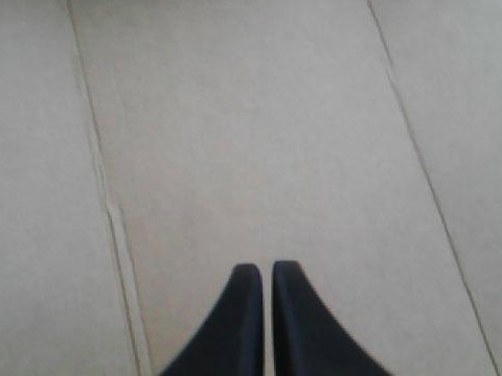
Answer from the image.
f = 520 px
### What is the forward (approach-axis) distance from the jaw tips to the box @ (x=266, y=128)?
Around 20.1 centimetres.

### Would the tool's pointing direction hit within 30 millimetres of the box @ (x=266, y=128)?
Yes.

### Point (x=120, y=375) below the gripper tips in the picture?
Yes.

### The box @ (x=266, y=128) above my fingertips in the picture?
Yes.

